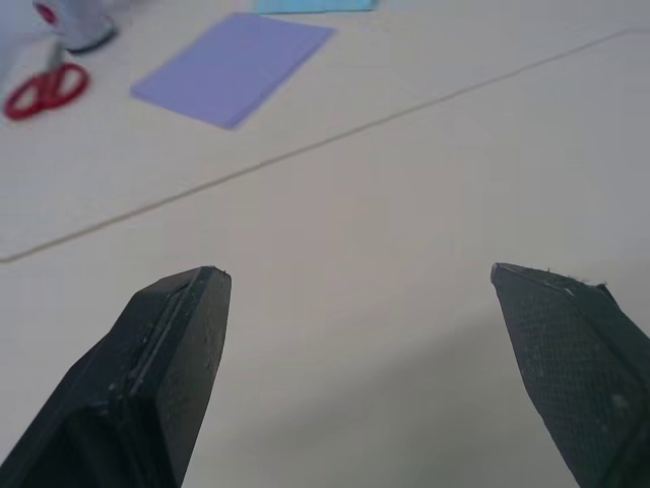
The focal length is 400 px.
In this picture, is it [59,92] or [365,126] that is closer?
[365,126]

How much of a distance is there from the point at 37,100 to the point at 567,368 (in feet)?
1.602

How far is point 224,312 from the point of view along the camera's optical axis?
9.7 cm

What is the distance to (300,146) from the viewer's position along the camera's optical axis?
0.269 meters

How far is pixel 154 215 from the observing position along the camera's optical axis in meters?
0.259

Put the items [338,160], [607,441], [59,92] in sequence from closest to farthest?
[607,441], [338,160], [59,92]

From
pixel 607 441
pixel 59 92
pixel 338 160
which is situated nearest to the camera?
pixel 607 441

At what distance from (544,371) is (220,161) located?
0.246 metres

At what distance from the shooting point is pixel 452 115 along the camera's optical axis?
257 mm

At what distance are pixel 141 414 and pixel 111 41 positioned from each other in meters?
0.545

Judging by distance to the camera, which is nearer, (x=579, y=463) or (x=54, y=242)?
(x=579, y=463)

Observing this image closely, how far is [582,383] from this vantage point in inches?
2.63

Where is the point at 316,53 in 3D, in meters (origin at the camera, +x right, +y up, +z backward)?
(-0.008, 0.166, -0.349)

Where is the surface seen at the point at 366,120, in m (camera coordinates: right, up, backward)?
(0.027, 0.083, -0.271)

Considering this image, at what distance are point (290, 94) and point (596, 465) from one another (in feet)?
0.993

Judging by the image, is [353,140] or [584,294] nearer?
[584,294]

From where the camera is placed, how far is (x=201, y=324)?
7.6 cm

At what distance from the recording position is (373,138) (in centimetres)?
25.8

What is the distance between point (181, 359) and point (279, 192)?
7.41 inches

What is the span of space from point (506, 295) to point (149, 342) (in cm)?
7.8

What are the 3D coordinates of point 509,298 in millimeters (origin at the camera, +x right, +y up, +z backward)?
(43, -13, -94)

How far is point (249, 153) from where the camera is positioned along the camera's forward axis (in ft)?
0.910

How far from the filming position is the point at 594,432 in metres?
0.064
